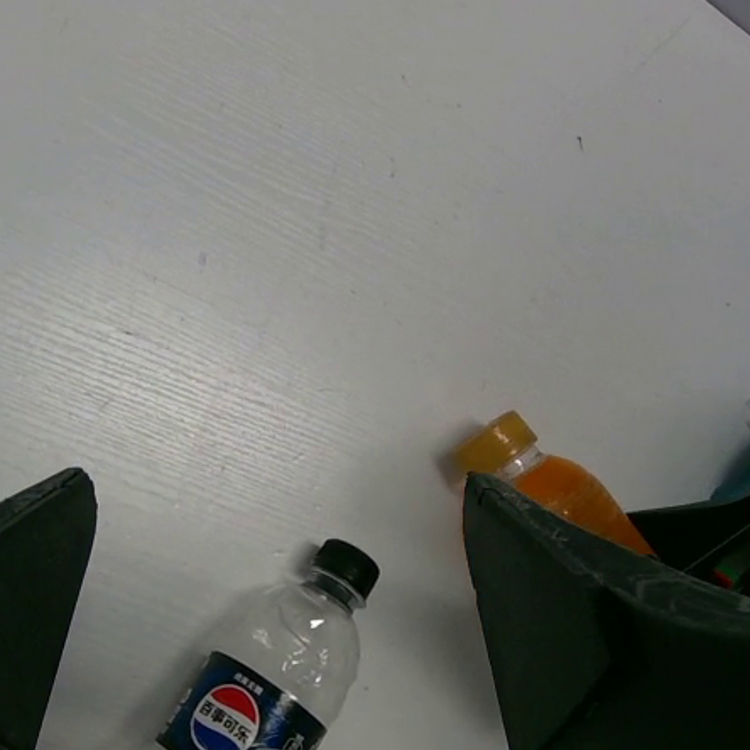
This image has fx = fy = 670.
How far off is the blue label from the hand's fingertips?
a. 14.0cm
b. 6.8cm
a. 14.0cm
